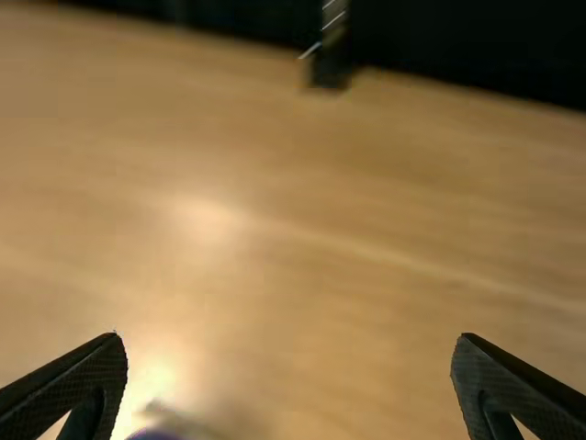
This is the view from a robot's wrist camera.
[request] The spot at (513, 183) — depth (millimeters)? Leave out the unit.
[reply] 409
[request] Let me know the depth of the spot at (103, 163). Answer in millimeters. Leave out the unit.
[reply] 432
[request] Tell me how far into the scene the spot at (337, 98) sits, measured from the camera. Answer in millimeters. Leave out the unit.
[reply] 461
[request] dist the spot at (305, 352) to the spot at (209, 403) (millimeters)? Leave out the unit.
[reply] 101
[request] What's the camera depth reading for the spot at (209, 403) (millimeters)? Leave out the unit.
[reply] 328
[request] Need depth of the spot at (305, 352) from the camera. Answer in millimeters. Leave out the unit.
[reply] 344
[request] How far away from the viewer does the spot at (86, 335) sit (millimeters)? Leave out the unit.
[reply] 354
[request] What's the camera's distance to the spot at (498, 246) (millimeters)? Leave out the unit.
[reply] 380
